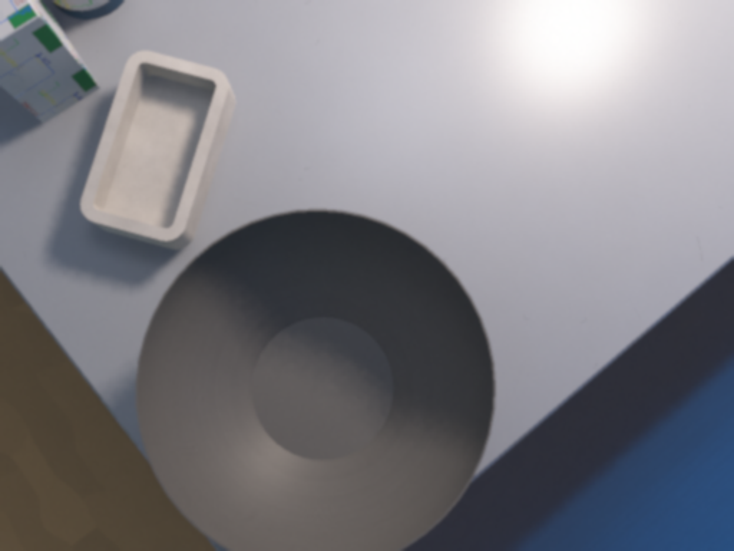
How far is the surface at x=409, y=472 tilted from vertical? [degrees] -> 45
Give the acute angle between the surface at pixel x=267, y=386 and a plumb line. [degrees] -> 90
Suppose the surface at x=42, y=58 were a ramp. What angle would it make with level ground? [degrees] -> 90
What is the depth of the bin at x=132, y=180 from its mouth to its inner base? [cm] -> 2.3
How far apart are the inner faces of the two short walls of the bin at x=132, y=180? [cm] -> 10.3
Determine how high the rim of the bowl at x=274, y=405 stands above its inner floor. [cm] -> 7.3
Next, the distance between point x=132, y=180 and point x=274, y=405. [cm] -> 17.8
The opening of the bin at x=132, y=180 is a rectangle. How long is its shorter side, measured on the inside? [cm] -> 5.4
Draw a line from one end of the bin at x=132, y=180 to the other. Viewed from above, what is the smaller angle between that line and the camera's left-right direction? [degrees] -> 75
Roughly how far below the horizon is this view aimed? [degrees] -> 81
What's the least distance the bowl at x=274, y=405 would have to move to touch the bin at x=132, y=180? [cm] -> 4.3
